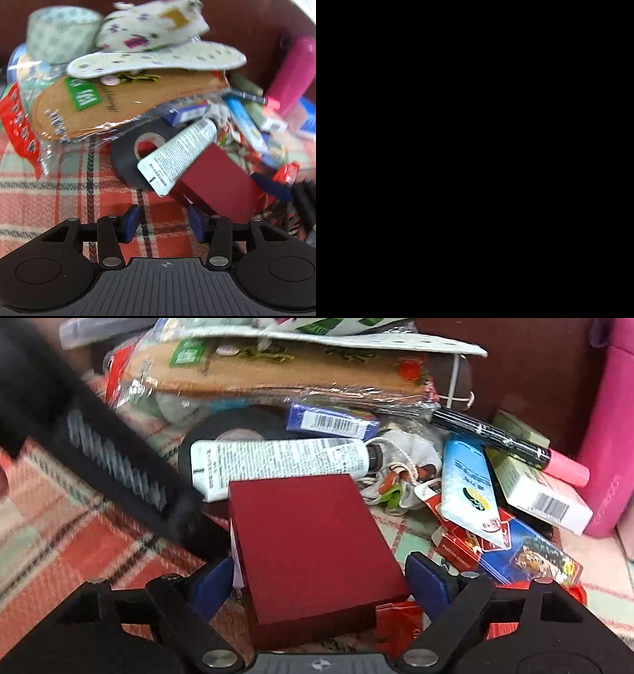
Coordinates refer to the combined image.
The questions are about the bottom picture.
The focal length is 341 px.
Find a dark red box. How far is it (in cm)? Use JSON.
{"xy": [307, 547], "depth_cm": 12.9}
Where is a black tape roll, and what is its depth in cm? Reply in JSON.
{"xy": [238, 424], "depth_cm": 22.1}
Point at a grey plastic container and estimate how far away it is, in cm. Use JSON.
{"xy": [107, 319], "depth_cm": 29.7}
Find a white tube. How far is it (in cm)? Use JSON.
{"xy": [275, 461], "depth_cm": 19.0}
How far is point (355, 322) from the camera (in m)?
0.237
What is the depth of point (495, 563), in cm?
16.7
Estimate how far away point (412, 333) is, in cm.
26.1
